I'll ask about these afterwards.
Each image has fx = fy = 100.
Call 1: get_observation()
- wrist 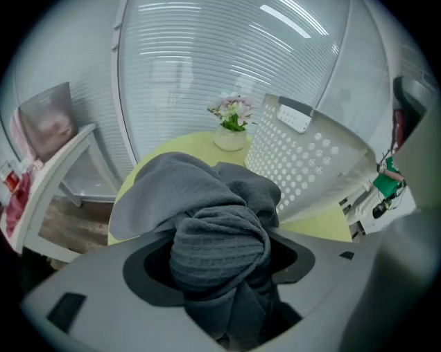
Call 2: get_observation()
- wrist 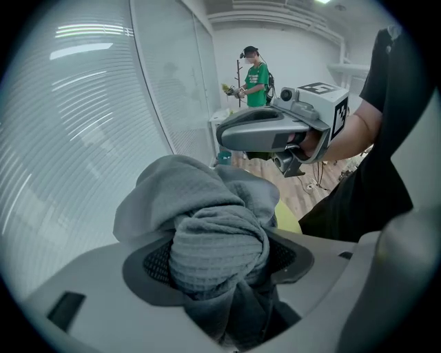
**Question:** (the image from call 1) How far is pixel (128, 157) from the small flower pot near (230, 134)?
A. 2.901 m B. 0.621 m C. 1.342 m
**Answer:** B

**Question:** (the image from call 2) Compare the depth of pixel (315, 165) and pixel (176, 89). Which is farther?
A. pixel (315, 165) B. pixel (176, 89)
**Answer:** A

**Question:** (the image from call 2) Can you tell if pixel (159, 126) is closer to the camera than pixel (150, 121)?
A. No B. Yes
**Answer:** A

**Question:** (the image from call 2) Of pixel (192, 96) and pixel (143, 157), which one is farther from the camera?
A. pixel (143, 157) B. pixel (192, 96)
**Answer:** B

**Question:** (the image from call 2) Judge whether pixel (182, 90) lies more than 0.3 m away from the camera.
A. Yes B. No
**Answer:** A

